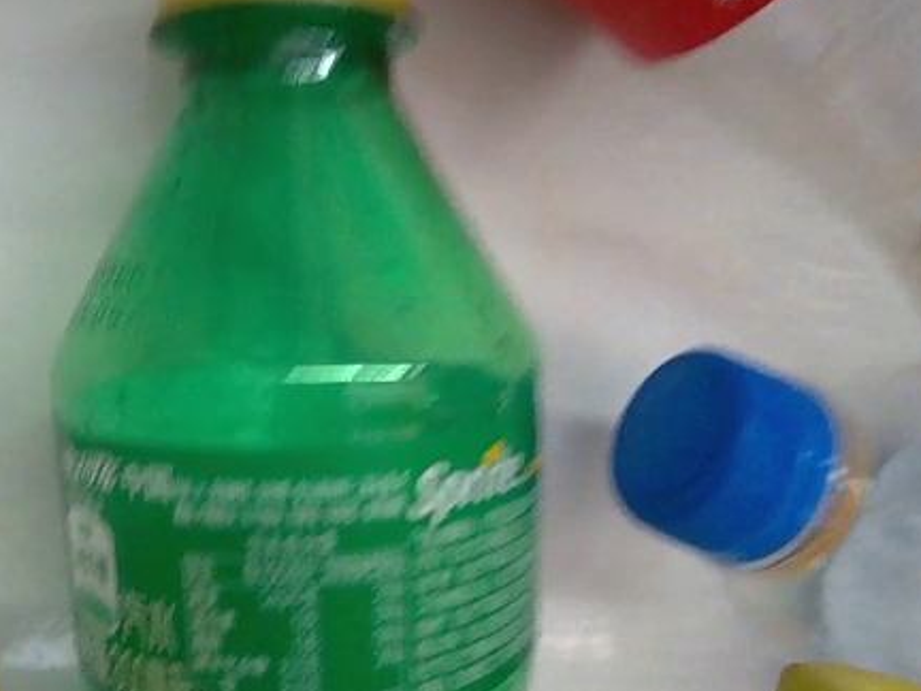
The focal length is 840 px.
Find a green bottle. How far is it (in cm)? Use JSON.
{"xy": [297, 365], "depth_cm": 8.3}
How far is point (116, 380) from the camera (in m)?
0.09
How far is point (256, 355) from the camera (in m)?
0.08
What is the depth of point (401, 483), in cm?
8.3
